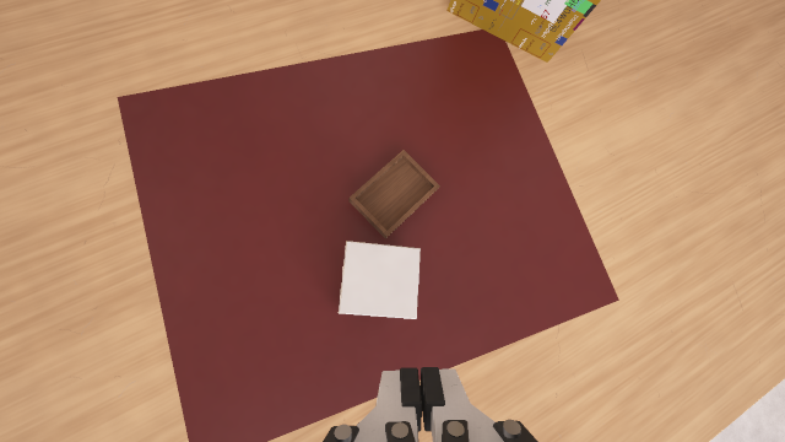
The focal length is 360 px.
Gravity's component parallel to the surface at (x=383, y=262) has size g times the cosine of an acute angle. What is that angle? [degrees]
90
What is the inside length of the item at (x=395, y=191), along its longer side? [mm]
66
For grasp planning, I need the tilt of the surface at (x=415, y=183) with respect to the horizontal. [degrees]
1
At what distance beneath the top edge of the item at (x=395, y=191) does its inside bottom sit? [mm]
8
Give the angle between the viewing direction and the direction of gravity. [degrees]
16
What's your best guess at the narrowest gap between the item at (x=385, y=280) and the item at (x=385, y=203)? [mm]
15
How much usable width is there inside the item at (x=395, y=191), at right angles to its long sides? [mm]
43
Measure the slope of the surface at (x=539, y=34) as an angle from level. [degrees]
90
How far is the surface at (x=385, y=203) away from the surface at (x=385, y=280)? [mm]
92
